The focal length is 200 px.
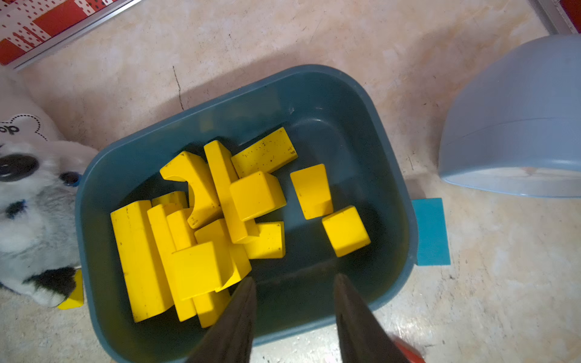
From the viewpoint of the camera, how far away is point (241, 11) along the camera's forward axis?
23.8 centimetres

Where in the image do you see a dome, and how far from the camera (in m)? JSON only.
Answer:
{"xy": [515, 126], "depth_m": 0.111}

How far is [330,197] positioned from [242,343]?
12.4 centimetres

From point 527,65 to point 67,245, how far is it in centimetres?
34.1

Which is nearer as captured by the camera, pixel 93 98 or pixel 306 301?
pixel 306 301

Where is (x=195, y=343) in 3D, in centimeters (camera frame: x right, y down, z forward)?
(-7.2, 11.3, 14.9)

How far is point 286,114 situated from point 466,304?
228 mm

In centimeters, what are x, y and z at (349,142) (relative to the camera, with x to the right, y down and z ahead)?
(5.5, -3.3, 19.5)

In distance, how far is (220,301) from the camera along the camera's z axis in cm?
17.2

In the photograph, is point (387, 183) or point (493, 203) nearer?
point (387, 183)

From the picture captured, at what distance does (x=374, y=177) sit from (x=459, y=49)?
0.16 metres

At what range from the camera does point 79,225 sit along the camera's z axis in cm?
16.2

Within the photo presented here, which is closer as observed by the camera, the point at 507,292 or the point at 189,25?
the point at 507,292

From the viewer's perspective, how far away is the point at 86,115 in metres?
0.25

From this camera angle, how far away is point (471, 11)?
203 mm

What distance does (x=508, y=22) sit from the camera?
0.20 meters

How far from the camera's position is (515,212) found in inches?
7.12

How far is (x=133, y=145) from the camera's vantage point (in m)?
0.17
